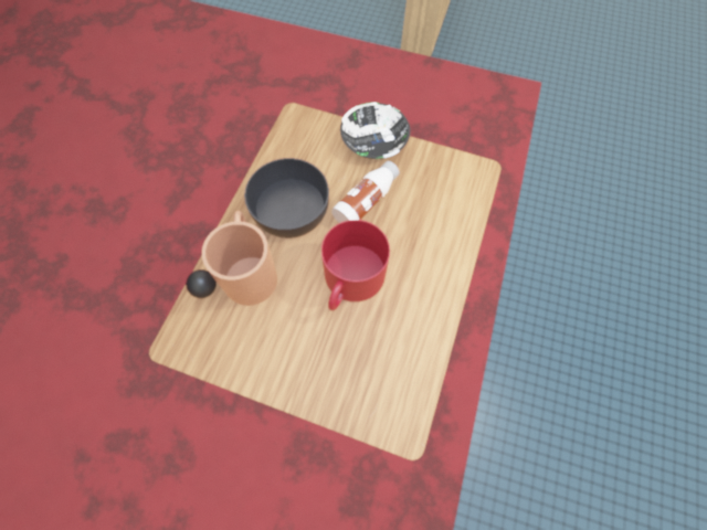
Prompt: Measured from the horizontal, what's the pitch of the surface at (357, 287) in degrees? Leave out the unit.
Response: 90

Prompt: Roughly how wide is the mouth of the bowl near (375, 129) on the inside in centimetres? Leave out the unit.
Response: 11.1

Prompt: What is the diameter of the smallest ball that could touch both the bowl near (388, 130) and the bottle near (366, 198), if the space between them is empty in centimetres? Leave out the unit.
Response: 0.8

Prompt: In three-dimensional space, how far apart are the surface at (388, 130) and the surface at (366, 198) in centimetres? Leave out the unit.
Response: 17.4

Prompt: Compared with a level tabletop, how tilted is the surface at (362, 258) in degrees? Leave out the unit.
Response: 0

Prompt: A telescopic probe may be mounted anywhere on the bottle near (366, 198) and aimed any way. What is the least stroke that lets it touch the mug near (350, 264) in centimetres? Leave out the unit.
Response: 2.2

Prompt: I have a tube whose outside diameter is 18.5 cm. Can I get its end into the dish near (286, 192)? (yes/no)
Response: No.

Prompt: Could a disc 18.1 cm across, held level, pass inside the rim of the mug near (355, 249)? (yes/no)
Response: No.

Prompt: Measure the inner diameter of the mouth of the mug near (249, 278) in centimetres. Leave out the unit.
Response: 7.6

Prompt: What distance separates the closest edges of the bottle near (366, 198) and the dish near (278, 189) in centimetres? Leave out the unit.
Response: 0.7

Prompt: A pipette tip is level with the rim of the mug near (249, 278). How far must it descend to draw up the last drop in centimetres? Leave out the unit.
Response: 10.0

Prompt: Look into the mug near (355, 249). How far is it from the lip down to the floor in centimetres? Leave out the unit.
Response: 8.0

